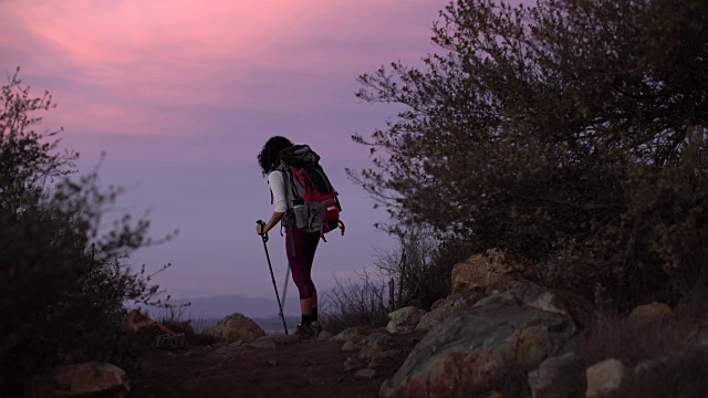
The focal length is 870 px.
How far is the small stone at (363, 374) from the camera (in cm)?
832.8
